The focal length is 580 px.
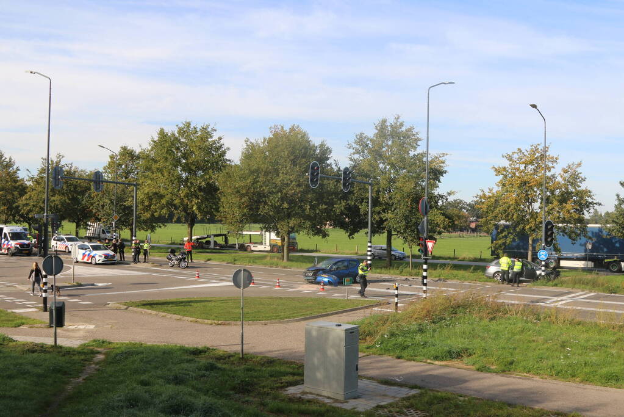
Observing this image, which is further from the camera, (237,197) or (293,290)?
(237,197)

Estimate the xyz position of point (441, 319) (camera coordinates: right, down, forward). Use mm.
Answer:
(3502, 3006, 15719)

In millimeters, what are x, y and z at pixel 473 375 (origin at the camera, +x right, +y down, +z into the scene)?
(3106, 3223, 11195)

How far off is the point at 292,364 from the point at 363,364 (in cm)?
152

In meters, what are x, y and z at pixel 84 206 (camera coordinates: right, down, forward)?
(-24.96, -0.27, 63.69)

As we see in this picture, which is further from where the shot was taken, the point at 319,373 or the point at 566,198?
the point at 566,198

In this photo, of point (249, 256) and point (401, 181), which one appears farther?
point (249, 256)

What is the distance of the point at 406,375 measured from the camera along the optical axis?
11281 mm

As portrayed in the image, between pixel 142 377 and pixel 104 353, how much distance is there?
363 cm

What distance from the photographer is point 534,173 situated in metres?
40.9

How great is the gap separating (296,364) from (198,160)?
42.4 m

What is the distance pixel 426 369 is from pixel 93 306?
44.9ft

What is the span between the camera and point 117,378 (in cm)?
979

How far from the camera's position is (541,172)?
135 ft

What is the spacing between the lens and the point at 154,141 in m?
55.4

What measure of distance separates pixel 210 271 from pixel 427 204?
17.8 meters

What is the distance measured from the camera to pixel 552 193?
40.5m

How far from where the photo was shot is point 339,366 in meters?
9.50

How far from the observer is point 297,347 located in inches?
547

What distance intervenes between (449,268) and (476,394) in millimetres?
26460

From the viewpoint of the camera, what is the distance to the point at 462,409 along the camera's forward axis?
877cm

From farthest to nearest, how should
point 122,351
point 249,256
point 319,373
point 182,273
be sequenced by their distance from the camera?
point 249,256 → point 182,273 → point 122,351 → point 319,373

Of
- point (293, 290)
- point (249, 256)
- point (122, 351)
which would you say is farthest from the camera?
point (249, 256)
